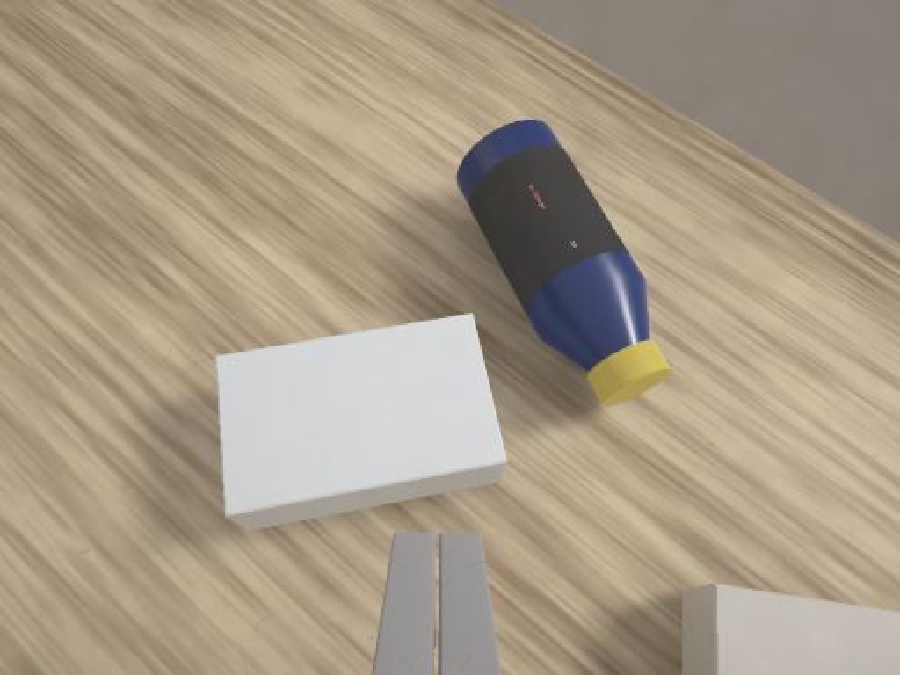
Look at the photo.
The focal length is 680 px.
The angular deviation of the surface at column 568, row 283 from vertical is 60°.
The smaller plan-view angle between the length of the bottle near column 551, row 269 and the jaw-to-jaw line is 67°.
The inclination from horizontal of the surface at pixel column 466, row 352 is 0°.
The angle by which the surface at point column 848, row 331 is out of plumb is 90°.
